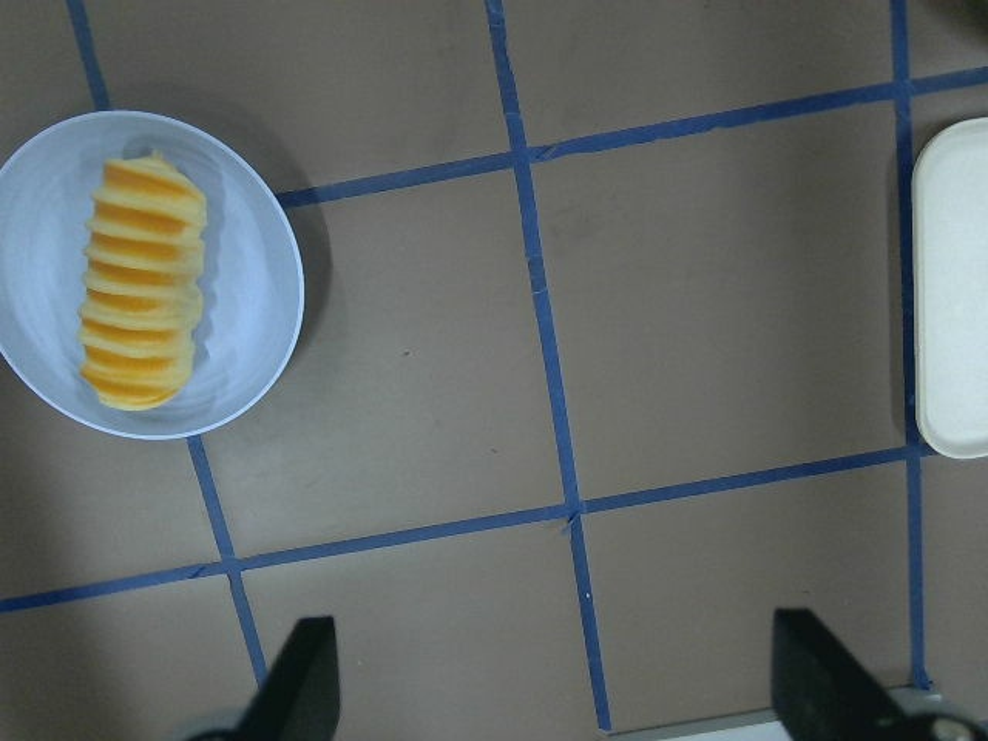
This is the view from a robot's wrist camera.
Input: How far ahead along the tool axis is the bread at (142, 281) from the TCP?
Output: 268 mm
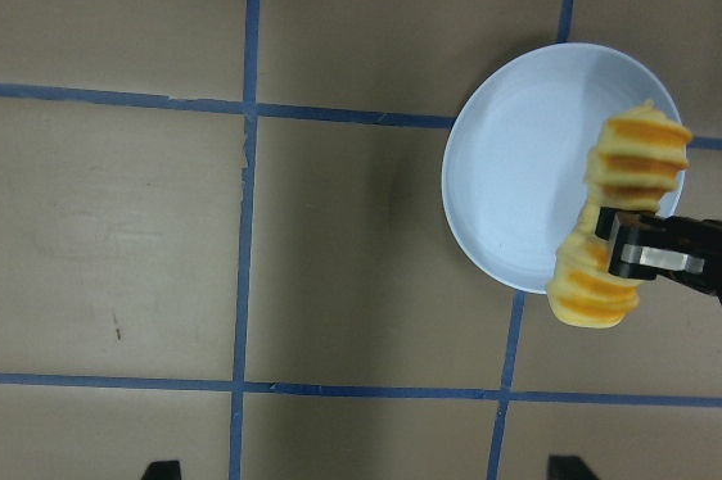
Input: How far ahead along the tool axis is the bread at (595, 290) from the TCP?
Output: 201 mm
